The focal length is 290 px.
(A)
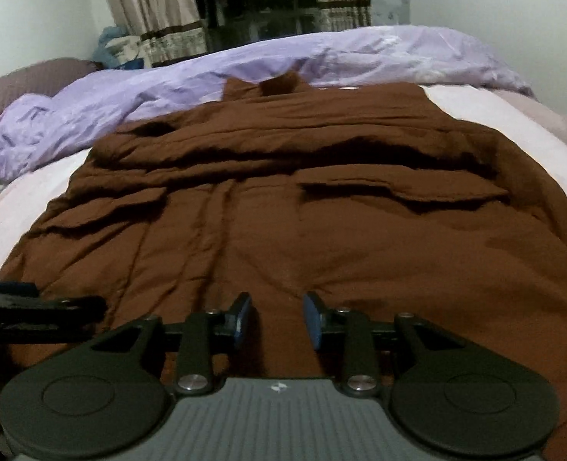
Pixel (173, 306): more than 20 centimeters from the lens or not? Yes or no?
no

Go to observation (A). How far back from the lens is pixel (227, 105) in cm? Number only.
35.4

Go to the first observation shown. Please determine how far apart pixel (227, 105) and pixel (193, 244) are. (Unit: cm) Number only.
24.3

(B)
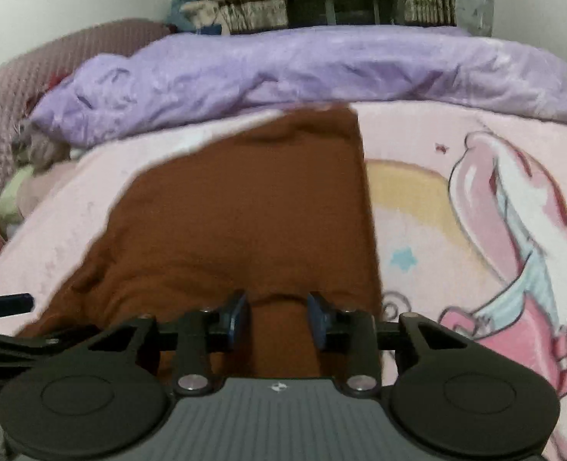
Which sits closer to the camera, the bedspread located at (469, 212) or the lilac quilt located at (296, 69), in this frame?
bedspread

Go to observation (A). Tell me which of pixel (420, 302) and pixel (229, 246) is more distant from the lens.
pixel (229, 246)

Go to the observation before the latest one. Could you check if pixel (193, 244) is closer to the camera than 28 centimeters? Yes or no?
yes

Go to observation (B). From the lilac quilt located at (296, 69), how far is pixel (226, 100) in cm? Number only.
16.9

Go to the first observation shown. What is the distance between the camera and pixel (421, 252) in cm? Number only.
14.7

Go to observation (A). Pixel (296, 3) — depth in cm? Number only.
252.7

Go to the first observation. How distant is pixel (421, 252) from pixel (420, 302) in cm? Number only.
3.6

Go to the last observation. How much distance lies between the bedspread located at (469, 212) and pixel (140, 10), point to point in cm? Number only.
263.5

